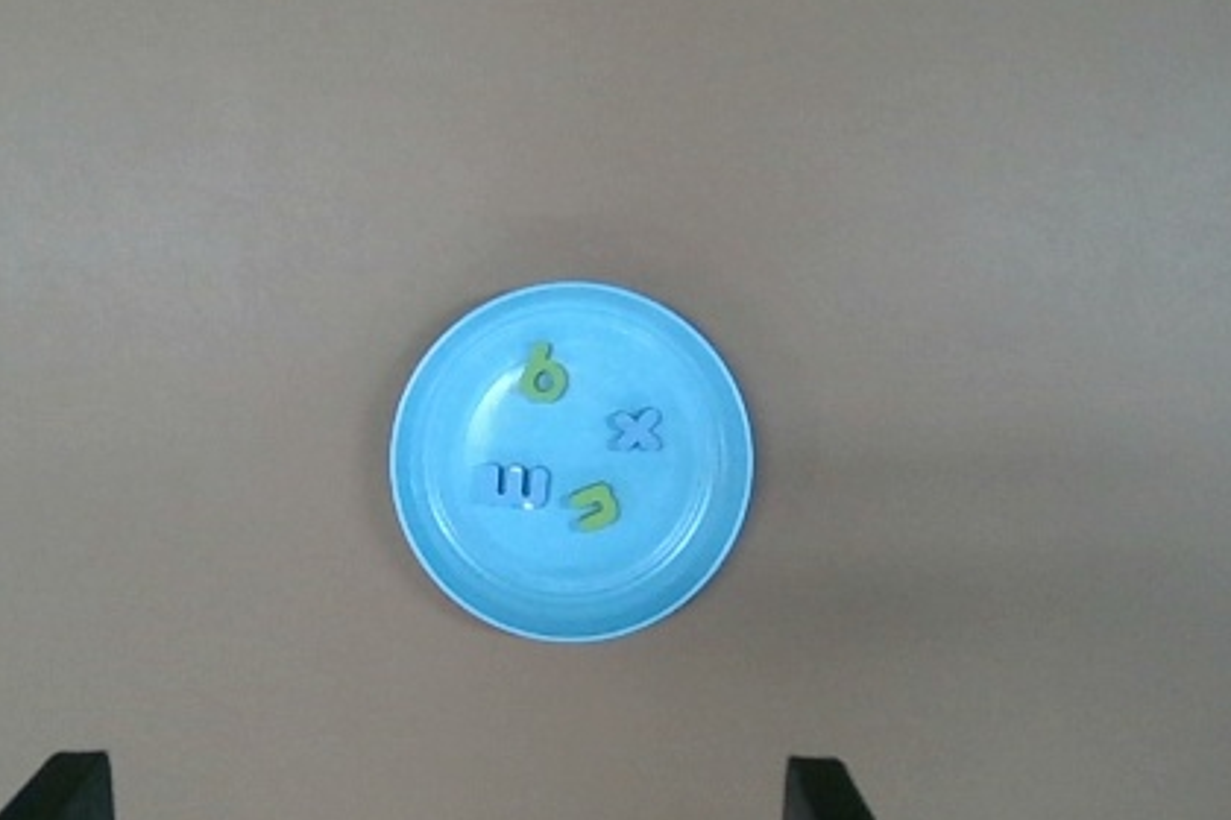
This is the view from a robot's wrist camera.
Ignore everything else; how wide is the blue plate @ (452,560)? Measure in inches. About 7.9 in across.
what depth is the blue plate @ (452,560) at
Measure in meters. I'd say 0.639 m.
